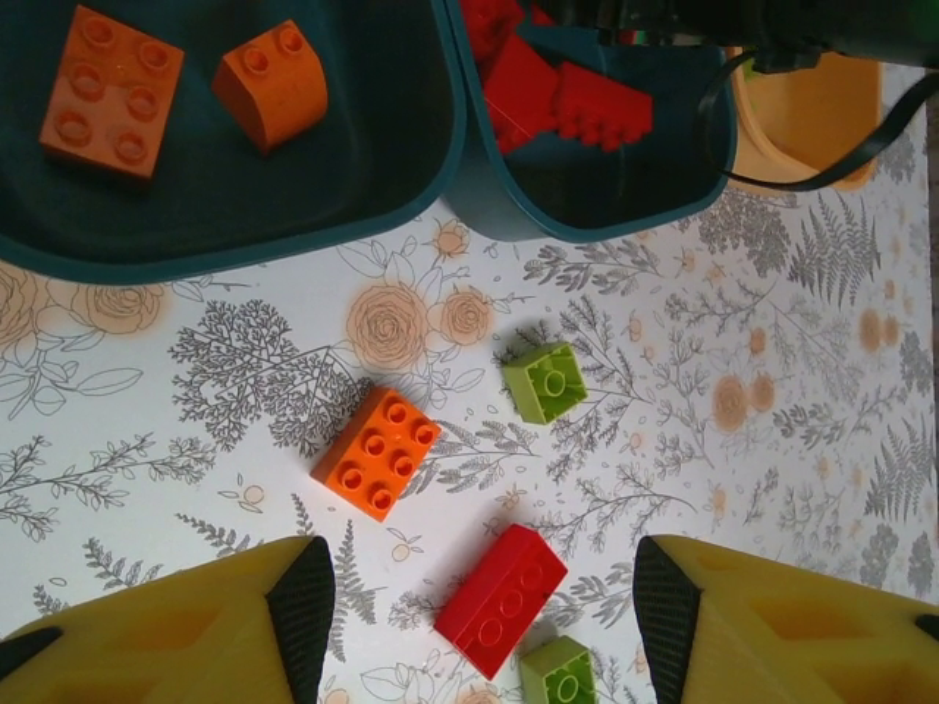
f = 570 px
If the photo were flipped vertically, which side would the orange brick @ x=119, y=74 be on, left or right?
Left
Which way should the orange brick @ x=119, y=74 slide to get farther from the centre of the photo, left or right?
Left
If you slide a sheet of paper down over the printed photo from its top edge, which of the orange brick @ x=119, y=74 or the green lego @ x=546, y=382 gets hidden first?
The orange brick
